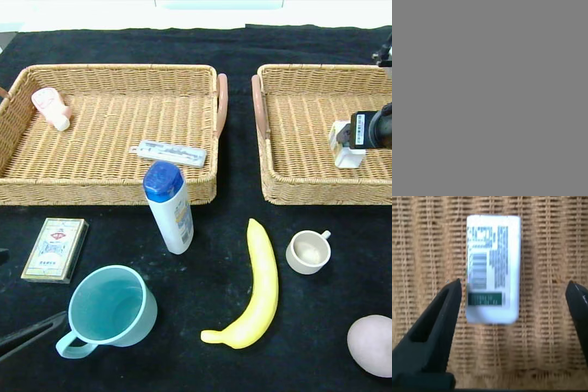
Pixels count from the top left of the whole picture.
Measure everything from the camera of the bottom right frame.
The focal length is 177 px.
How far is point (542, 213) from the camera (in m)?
0.175
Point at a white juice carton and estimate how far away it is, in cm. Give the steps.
Location: (493, 267)
Opposite edges: (493, 215), (493, 324)
Span in the image = 324 - 215 = 109 px
Real span ~ 8.1 cm
Distance from the camera = focal length * real span / span in the image = 177 * 8.1 / 109 = 13.2 cm
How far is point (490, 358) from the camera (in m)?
0.180
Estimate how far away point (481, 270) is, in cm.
13.2
